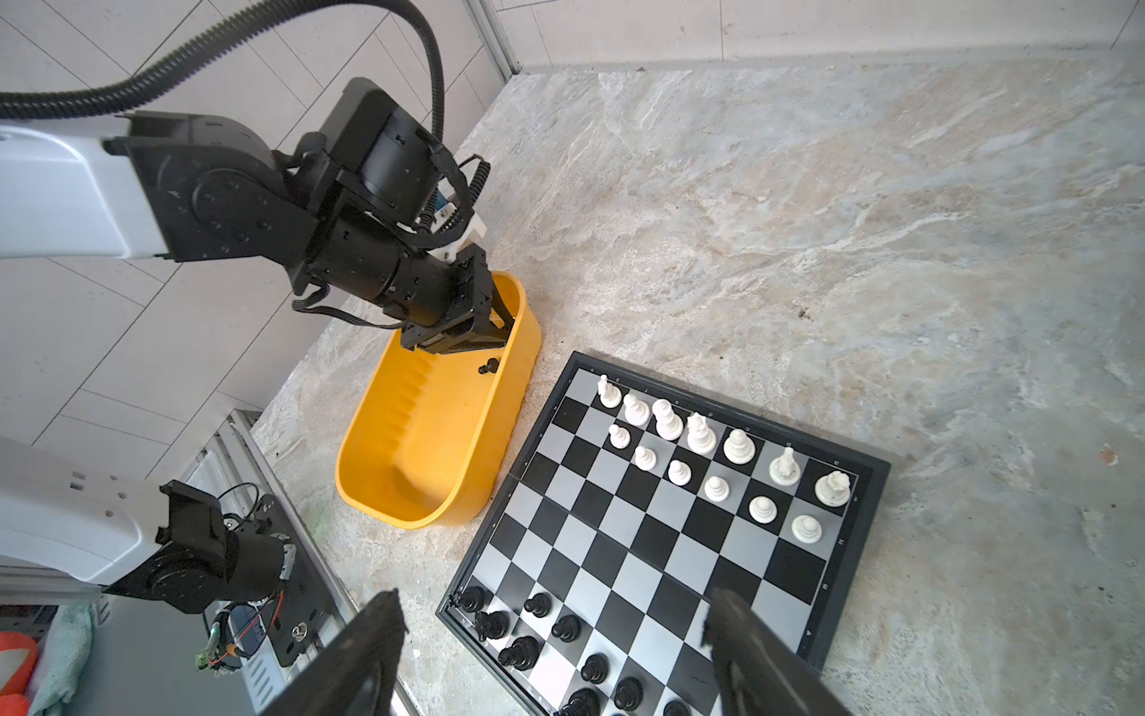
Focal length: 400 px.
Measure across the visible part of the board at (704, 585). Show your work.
Real span: about 25.4 cm
Endpoints: (489, 509), (834, 632)
Apparent span = sqrt((834 - 489)^2 + (632 - 509)^2) = 366 px
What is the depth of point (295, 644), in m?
0.404
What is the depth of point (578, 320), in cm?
43.2
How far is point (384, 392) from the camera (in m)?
0.442
